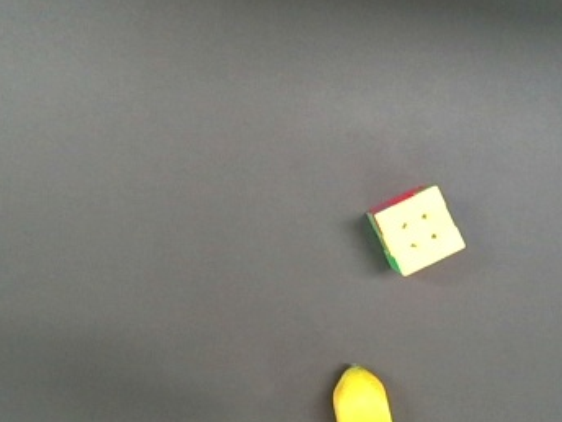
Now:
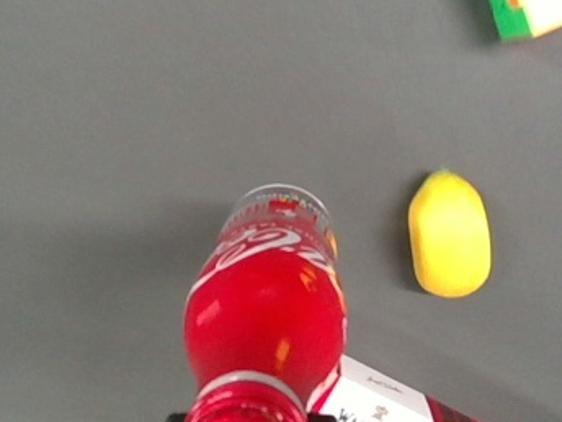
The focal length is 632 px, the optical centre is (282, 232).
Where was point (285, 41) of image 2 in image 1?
[235, 276]
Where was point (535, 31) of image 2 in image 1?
[404, 273]
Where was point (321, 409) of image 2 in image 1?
out of view
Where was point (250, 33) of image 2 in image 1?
[210, 272]
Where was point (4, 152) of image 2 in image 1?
[29, 364]
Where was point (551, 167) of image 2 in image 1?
[438, 356]
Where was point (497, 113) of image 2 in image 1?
[393, 319]
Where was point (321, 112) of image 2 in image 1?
[264, 324]
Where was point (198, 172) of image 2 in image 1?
[175, 372]
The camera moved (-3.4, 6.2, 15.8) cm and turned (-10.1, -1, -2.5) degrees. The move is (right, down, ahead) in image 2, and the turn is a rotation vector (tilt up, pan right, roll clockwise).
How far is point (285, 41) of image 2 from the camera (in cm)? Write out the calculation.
Same point in image 1: (235, 276)
Lens distortion: small
Corrected for the turn = (235, 276) rotated by (10.1, 1, 2.5) degrees = (247, 162)
Parallax in y = 162 - 41 = 121 px
Pixels from centre = 162 - 232 = -70 px
Depth = (focal length * move down - pixels from centre * move ahead) / parallax = (632 * 6.2 - (-70) * 15.8) / 121 = (3918.4 - (-1106)) / 121 = 5024.4 / 121 = 41.5 cm
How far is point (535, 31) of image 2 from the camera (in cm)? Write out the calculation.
Same point in image 1: (404, 273)
Lens distortion: small
Corrected for the turn = (404, 273) rotated by (10.1, 1, 2.5) degrees = (416, 167)
Parallax in y = 167 - 31 = 136 px
Pixels from centre = 167 - 232 = -65 px
Depth = (focal length * move down - pixels from centre * move ahead) / parallax = (632 * 6.2 - (-65) * 15.8) / 136 = (3918.4 - (-1027)) / 136 = 4945.4 / 136 = 36.4 cm
